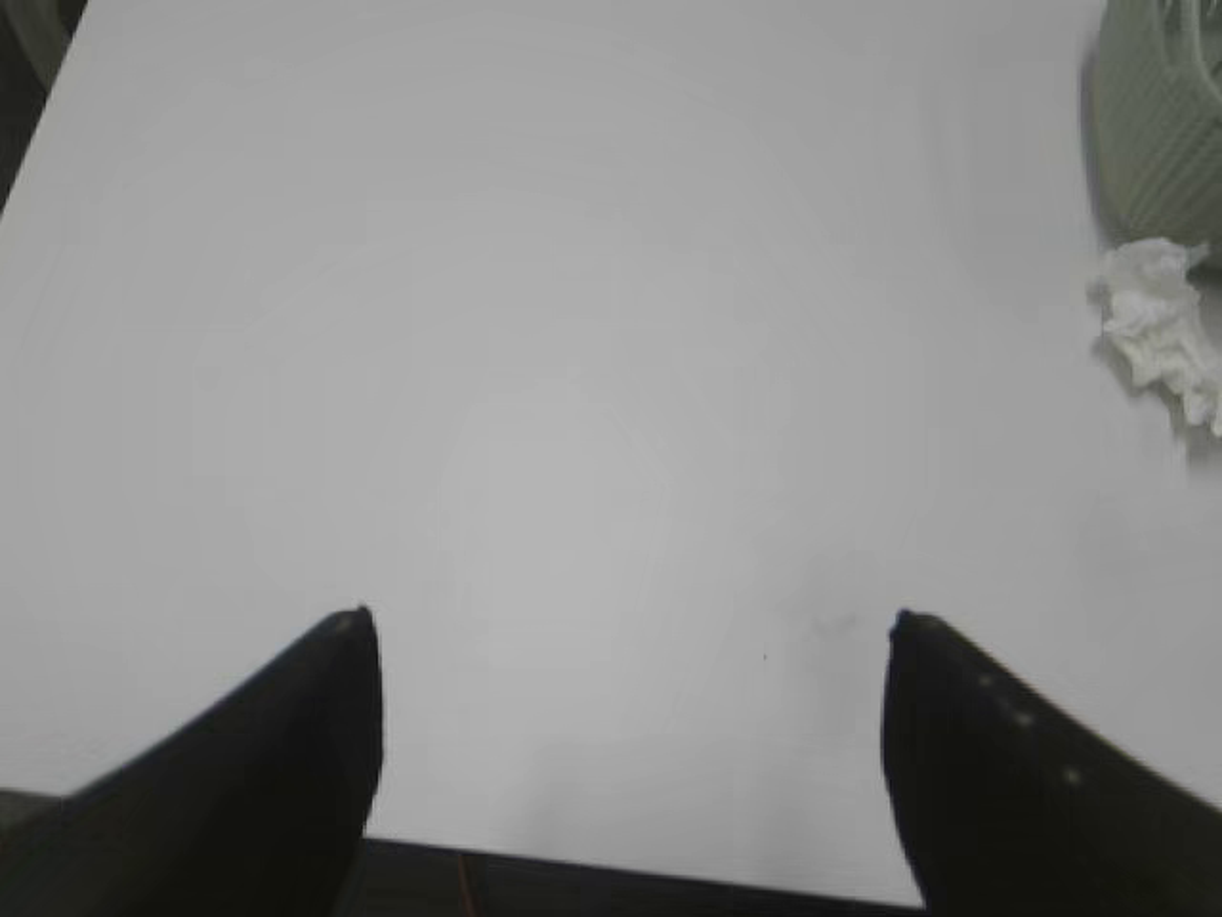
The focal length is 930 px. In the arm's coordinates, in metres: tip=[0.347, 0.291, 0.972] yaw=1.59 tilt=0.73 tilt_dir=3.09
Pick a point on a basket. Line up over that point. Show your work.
Basket: pixel (1158, 113)
Going straight down, the gripper lands at: (583, 753)
Offset right in the picture ≈ 0.205 m
Offset up in the picture ≈ 0.223 m
Picture right, in the arm's axes = (cos(yaw), sin(yaw)) = (cos(1.59), sin(1.59)) = (-0.019, 1.000)
Picture up, in the arm's axes = (-sin(yaw), cos(yaw)) = (-1.000, -0.019)
Move = offset right × picture right + offset up × picture up = 0.205 × (-0.019, 1.000) + 0.223 × (-1.000, -0.019) = (-0.227, 0.201) m
Goal = tip + move = (0.347, 0.291) + (-0.227, 0.201) = (0.120, 0.492) m
Length of the move = √((-0.227)² + 0.201²) = 0.303 m
Lined up already (within 0.02 m)? 0.303 ≥ 0.02, so no
